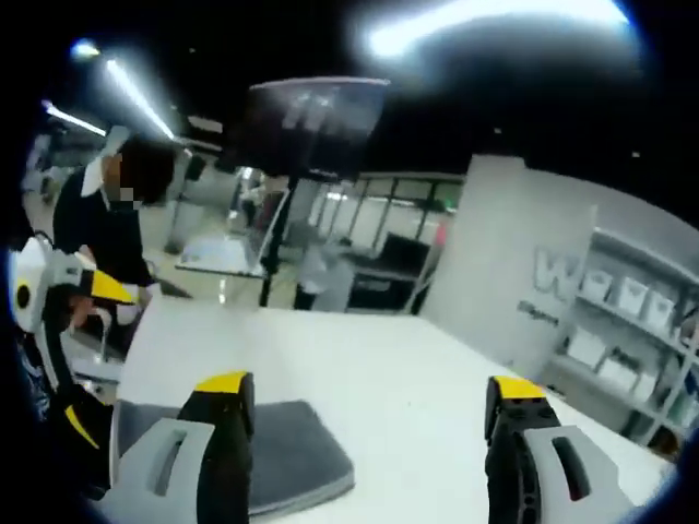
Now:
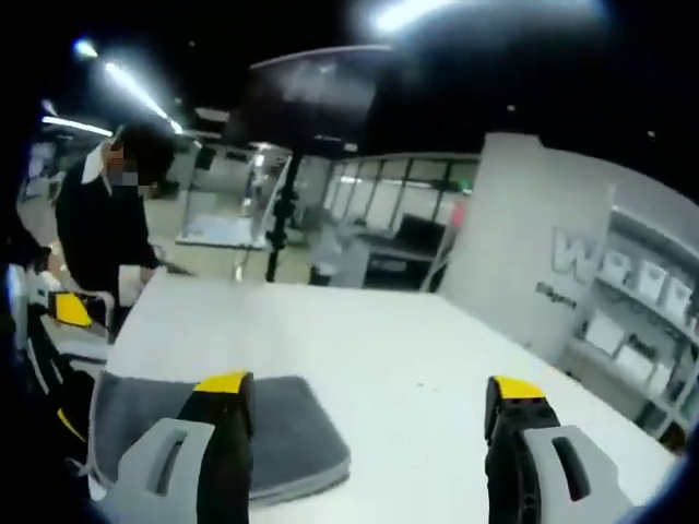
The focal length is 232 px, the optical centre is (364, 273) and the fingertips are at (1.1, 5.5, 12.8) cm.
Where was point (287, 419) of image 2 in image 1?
[293, 438]
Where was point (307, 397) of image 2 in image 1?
[311, 419]
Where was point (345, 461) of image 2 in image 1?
[350, 473]
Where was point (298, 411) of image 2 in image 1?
[303, 430]
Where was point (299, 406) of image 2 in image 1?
[304, 426]
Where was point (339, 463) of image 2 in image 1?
[344, 475]
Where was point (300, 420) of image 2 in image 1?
[306, 439]
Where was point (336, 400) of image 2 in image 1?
[338, 419]
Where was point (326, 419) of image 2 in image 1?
[329, 437]
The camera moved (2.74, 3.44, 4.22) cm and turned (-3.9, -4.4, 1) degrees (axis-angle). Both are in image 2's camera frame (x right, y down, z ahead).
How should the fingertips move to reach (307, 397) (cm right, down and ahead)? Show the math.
Same point in image 1: (311, 419)
Lens distortion: large, but it has little effect on this depth
Without the rotation = (311, 419) rotated by (3.9, 4.4, -1) degrees = (333, 397)
Disparity in x = 333 - 307 = 26 px
Pixels from centre = 333 - 364 = -31 px
Depth = (focal length * move right - pixels from centre * move ahead) / disparity = (232 * 2.74 - (-31) * 4.22) / 26 = (635.68 - (-130.82)) / 26 = 766.5 / 26 = 29.5 cm
Right of the camera: about -8.3 cm
Down from the camera: about 18.2 cm
From the fingertips = (right, down, depth) - fingertips = (-8.3, 18.2, 29.5) - (1.1, 5.5, 12.8) = (-9.4, 12.7, 16.7) cm
Would the fingertips close on that exact spot? no
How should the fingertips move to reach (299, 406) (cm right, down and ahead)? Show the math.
Same point in image 1: (304, 426)
Lens distortion: large, but it has little effect on this depth
Without the rotation = (304, 426) rotated by (3.9, 4.4, -1) degrees = (327, 403)
Disparity in x = 327 - 299 = 28 px
Pixels from centre = 327 - 364 = -37 px
Depth = (focal length * move right - pixels from centre * move ahead) / disparity = (232 * 2.74 - (-37) * 4.22) / 28 = (635.68 - (-156.14)) / 28 = 791.82 / 28 = 28.3 cm
Right of the camera: about -9.2 cm
Down from the camera: about 19.1 cm
From the fingertips = (right, down, depth) - fingertips = (-9.2, 19.1, 28.3) - (1.1, 5.5, 12.8) = (-10.3, 13.6, 15.5) cm
Would the fingertips close on that exact spot? no
